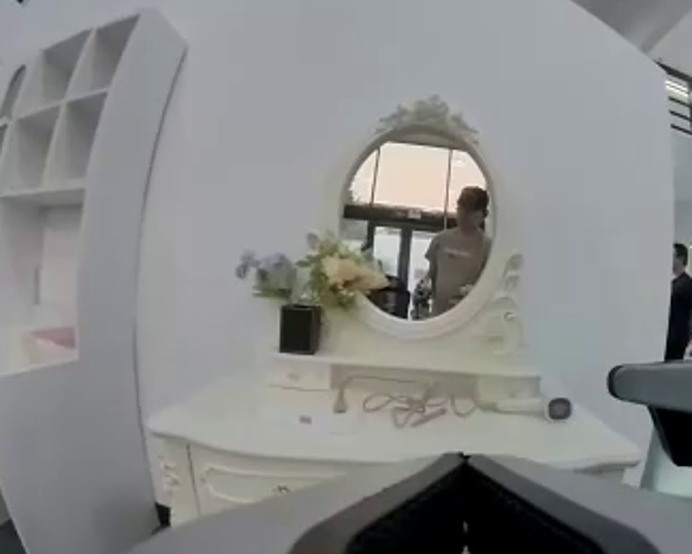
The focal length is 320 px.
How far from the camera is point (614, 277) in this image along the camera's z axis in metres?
0.794

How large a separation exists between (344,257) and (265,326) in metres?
0.344

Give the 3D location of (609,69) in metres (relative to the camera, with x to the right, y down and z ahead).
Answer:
(0.919, -0.844, 0.831)

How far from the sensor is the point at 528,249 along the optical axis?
2.798ft

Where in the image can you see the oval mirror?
(419,212)

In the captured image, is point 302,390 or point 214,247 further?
point 214,247

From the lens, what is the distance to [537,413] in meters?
0.629

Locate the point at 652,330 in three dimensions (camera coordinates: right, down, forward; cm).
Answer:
(103.3, 18.1, 75.6)

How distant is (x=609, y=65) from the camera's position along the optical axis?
2.729 ft

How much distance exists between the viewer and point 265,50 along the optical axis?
1.119 m

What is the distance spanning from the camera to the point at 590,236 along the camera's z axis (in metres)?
0.816

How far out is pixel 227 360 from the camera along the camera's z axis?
1.076m

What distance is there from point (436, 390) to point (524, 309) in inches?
14.27

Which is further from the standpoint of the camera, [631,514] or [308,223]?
[308,223]

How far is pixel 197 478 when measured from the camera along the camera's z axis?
61.8 cm

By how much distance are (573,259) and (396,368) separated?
646mm

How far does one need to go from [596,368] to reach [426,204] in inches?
31.06
